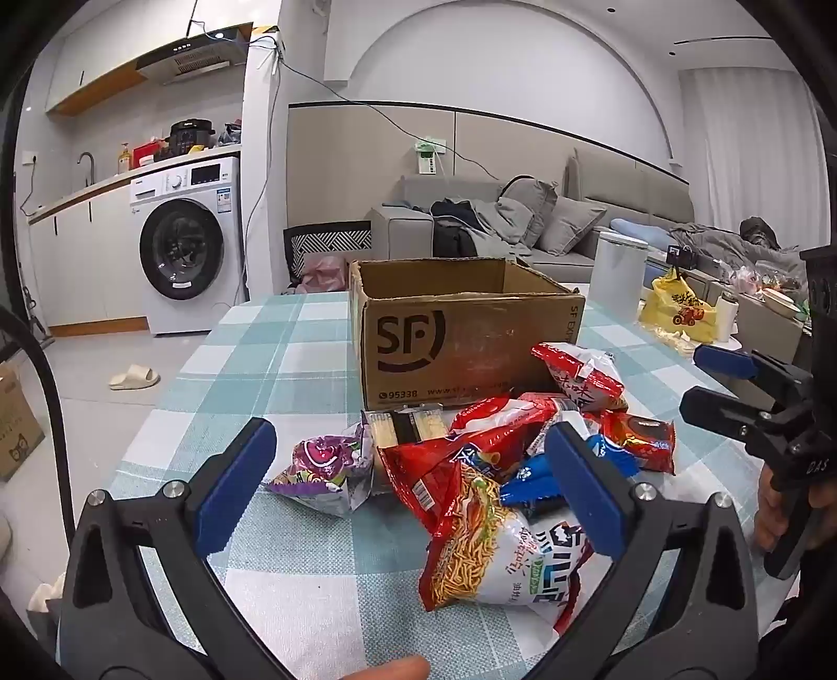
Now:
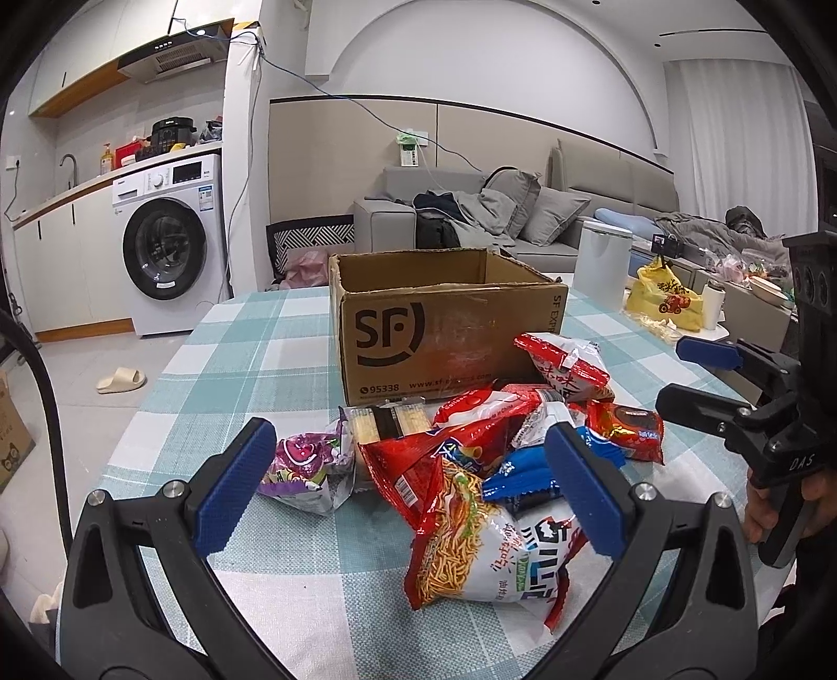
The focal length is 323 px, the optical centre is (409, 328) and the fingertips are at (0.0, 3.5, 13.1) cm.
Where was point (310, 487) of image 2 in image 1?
[330, 488]
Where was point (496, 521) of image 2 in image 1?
[513, 525]
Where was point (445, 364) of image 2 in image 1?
[463, 371]
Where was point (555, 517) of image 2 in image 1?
[570, 521]
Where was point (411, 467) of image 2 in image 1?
[429, 472]
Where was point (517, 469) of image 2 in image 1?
[534, 475]
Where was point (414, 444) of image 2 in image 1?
[433, 449]
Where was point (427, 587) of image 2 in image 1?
[441, 589]
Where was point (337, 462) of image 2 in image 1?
[357, 464]
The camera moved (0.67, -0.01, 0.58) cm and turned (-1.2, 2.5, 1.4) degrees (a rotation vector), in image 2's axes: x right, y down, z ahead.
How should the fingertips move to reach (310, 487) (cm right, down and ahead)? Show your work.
Same point in image 1: (330, 488)
Lens distortion: too large to triangulate
Depth ≈ 19.0 cm
Right of the camera ≈ -6.6 cm
Down from the camera ≈ 10.7 cm
Offset = (right, down, depth) - fingertips = (-6.6, 10.7, 19.0) - (0.0, 3.5, 13.1) = (-6.6, 7.2, 5.9) cm
Would the fingertips close on that exact spot? no
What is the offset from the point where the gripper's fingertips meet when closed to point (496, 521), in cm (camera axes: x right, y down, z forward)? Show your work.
Same point in image 1: (513, 525)
Lens distortion: too large to triangulate
Depth ≈ 15.7 cm
Right of the camera ≈ 5.1 cm
Down from the camera ≈ 11.2 cm
Offset = (right, down, depth) - fingertips = (5.1, 11.2, 15.7) - (0.0, 3.5, 13.1) = (5.1, 7.7, 2.6) cm
Would the fingertips close on that exact spot? no
